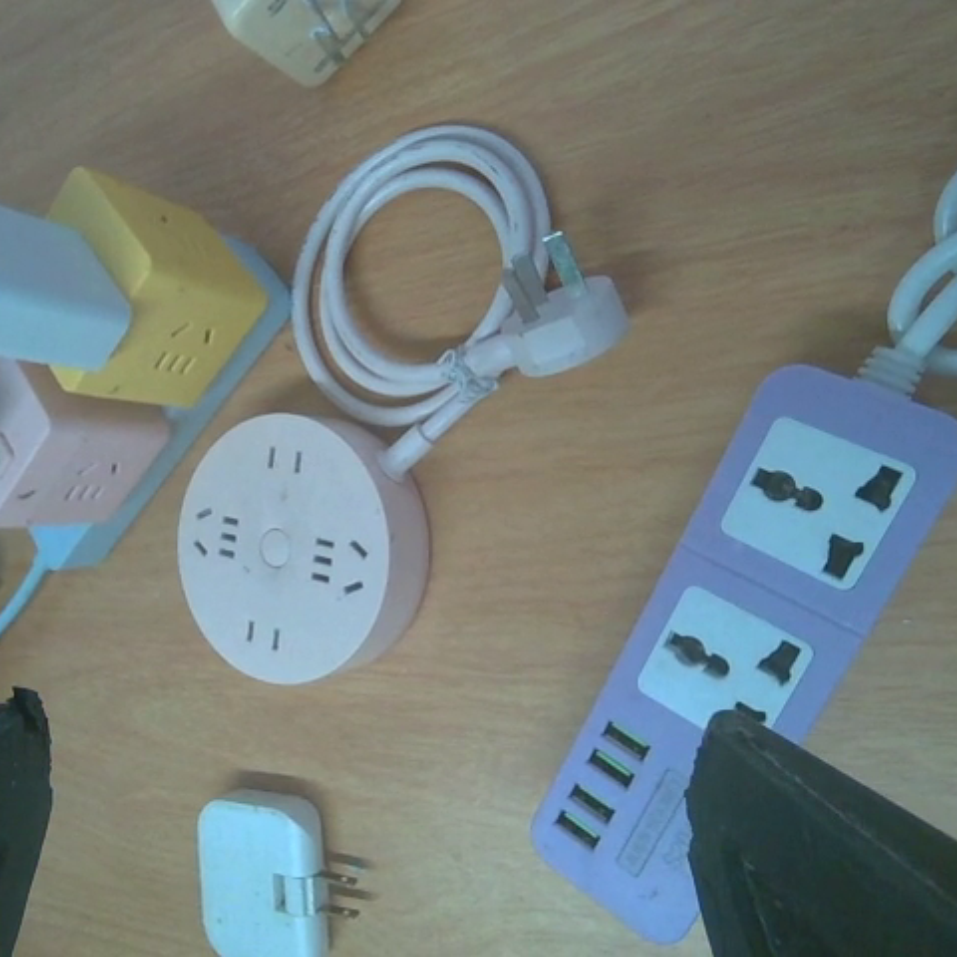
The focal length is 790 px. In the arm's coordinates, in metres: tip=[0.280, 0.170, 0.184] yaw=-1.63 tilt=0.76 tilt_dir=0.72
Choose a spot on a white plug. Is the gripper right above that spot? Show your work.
White plug: at (264, 876)
Where the gripper would land: (659, 623)
Error right in the picture ≈ -0.155 m
Error up in the picture ≈ -0.111 m
Picture right, in the arm's axes = (cos(yaw), sin(yaw)) = (cos(-1.63), sin(-1.63)) = (-0.059, -0.998)
Picture up, in the arm's axes = (-sin(yaw), cos(yaw)) = (0.998, -0.059)
Move = error right * picture right + error up * picture up = -0.155 * (-0.059, -0.998) + (-0.111) * (0.998, -0.059) = (-0.102, 0.161) m
New position = tip + move = (0.280, 0.170) + (-0.102, 0.161) = (0.178, 0.331) m
Length of the move = sqrt((-0.102)^2 + 0.161^2) = 0.191 m
Lined up (within 0.02 m)? 0.191 >= 0.02, so no
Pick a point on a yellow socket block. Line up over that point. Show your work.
Yellow socket block: at (198, 300)
Where the gripper would land: (659, 623)
Error right in the picture ≈ -0.142 m
Error up in the picture ≈ 0.105 m
Picture right, in the arm's axes = (cos(yaw), sin(yaw)) = (cos(-1.63), sin(-1.63)) = (-0.059, -0.998)
Picture up, in the arm's axes = (-sin(yaw), cos(yaw)) = (0.998, -0.059)
Move = error right * picture right + error up * picture up = -0.142 * (-0.059, -0.998) + 0.105 * (0.998, -0.059) = (0.113, 0.136) m
New position = tip + move = (0.280, 0.170) + (0.113, 0.136) = (0.393, 0.306) m
Length of the move = sqrt(0.113^2 + 0.136^2) = 0.177 m
Lined up before moving (within 0.02 m)? 0.177 >= 0.02, so no
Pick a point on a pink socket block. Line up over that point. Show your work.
Pink socket block: at (64, 457)
Where the gripper would land: (659, 623)
Error right in the picture ≈ -0.202 m
Error up in the picture ≈ 0.052 m
Picture right, in the arm's axes = (cos(yaw), sin(yaw)) = (cos(-1.63), sin(-1.63)) = (-0.059, -0.998)
Picture up, in the arm's axes = (-sin(yaw), cos(yaw)) = (0.998, -0.059)
Move = error right * picture right + error up * picture up = -0.202 * (-0.059, -0.998) + 0.052 * (0.998, -0.059) = (0.064, 0.199) m
New position = tip + move = (0.280, 0.170) + (0.064, 0.199) = (0.344, 0.369) m
Length of the move = sqrt(0.064^2 + 0.199^2) = 0.209 m
Lined up before moving (within 0.02 m)? 0.209 >= 0.02, so no
